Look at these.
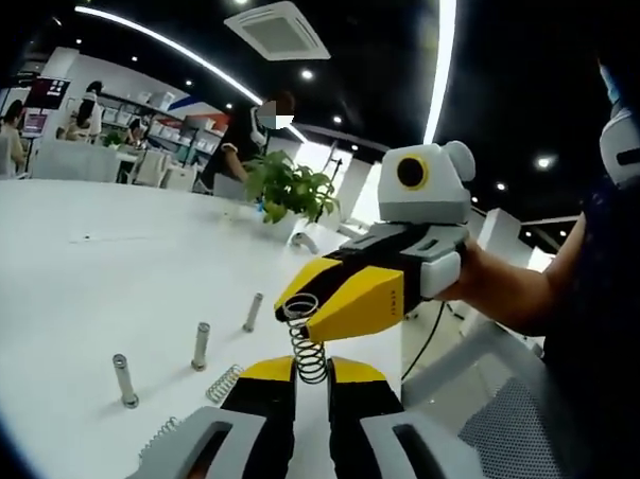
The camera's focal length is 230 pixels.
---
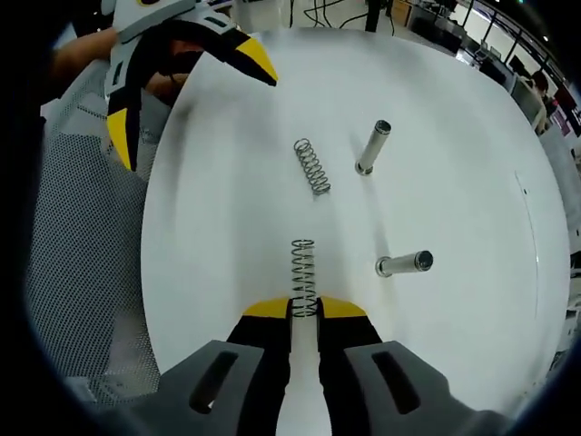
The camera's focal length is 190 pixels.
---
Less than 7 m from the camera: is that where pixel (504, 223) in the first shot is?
Yes
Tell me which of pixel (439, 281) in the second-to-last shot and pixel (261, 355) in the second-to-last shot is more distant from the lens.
pixel (261, 355) in the second-to-last shot
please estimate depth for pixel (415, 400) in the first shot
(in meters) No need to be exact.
0.24
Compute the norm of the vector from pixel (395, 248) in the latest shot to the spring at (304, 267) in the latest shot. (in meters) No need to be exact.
0.08
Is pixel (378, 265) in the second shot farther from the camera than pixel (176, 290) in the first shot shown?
No
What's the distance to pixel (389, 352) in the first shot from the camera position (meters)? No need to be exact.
0.36
